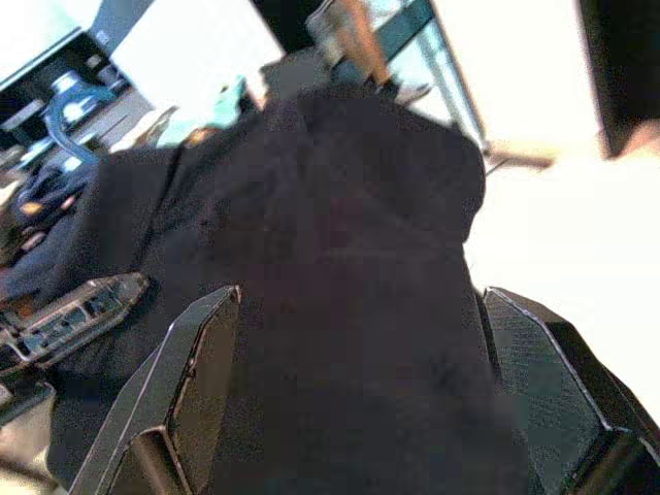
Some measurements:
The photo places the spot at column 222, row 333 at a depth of 93mm.
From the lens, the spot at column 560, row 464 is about 76mm away.
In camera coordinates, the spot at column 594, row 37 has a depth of 882mm.
